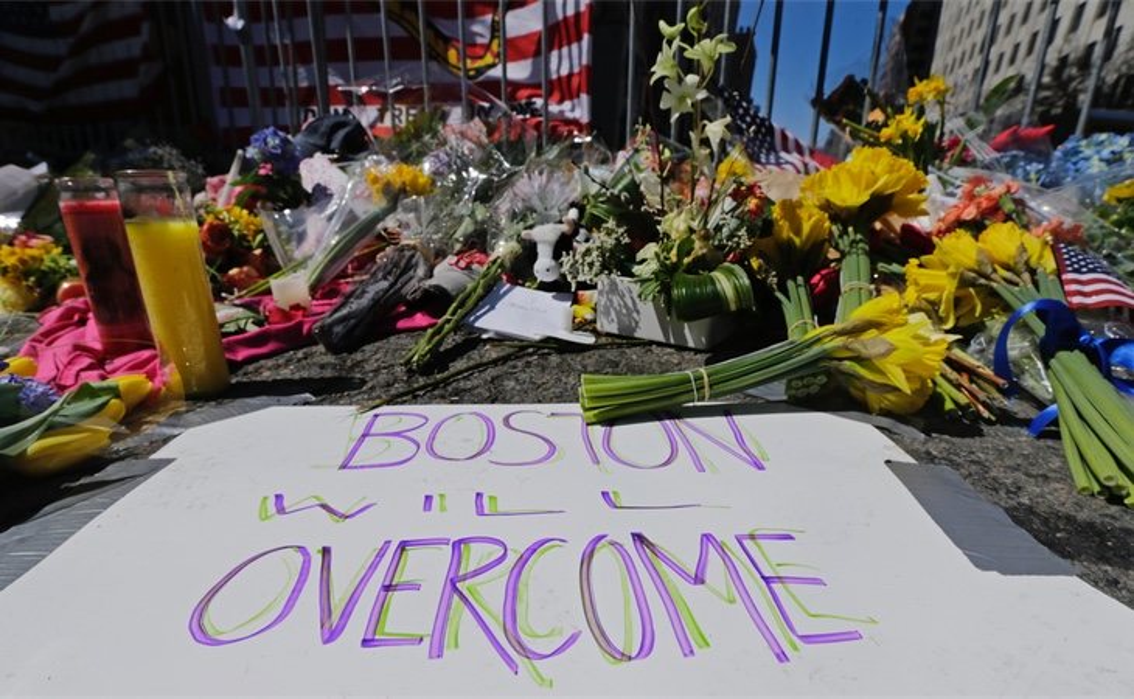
The red candle in glass jar at <104, 261> length in inches? Tell me briefly. Approximately 7.5 inches.
I need the width of the glass candle holder at <174, 277>. Use inches. Answer in a sentence. I'd say 2.4 inches.
Tell me the actual length of the memorial flower pile at <844, 348>. Use inches. Tell me briefly. Maybe 12.3 inches.
Let's figure out how wide the red candle in glass jar at <104, 261> is. Use inches. Answer in a sentence. I'd estimate 2.1 inches.
how far apart the green flower stem at <698, 381> and the memorial flower pile at <844, 348>
Use inches. Answer in a sentence. It comes to 4.8 inches.
